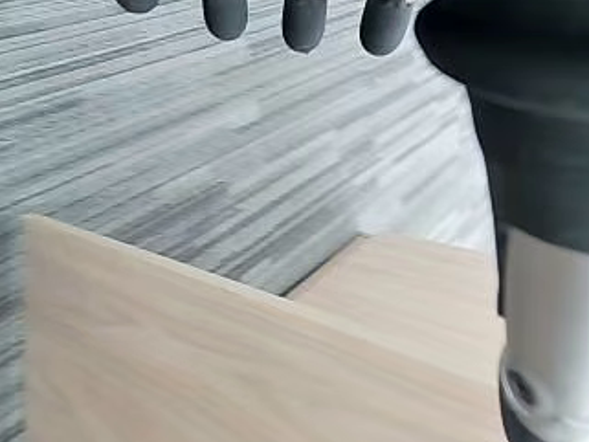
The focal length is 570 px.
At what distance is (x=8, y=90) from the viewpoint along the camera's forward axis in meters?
0.627

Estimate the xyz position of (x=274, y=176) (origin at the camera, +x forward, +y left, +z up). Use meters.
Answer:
(1.024, 0.037, 0.080)

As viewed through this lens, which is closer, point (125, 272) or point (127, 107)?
point (125, 272)

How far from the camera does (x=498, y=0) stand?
64 mm

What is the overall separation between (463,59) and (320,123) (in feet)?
3.433

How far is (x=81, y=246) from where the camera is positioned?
557 mm

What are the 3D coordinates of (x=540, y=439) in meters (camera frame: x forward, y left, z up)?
(0.093, -0.037, -0.033)

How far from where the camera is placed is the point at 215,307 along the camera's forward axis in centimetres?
44.8

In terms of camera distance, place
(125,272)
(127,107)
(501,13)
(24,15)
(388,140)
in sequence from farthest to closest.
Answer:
(388,140) → (127,107) → (24,15) → (125,272) → (501,13)

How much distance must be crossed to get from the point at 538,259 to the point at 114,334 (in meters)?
0.518

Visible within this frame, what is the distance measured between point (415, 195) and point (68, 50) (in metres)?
1.000

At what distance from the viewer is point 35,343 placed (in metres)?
0.646

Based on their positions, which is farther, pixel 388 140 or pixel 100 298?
pixel 388 140

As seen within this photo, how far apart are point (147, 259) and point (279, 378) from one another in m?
0.163

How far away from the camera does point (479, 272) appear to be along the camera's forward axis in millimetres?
1059

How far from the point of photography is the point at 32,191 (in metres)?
0.676

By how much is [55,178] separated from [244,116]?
34.3 centimetres

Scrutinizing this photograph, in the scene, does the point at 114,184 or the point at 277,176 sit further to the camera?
the point at 277,176

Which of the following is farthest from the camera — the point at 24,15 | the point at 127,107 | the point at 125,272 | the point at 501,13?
the point at 127,107

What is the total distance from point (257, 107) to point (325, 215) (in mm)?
312

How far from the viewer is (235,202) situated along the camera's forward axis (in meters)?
0.960

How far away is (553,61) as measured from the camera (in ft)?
0.203

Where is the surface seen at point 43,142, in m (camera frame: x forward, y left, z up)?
(0.673, 0.304, 0.095)
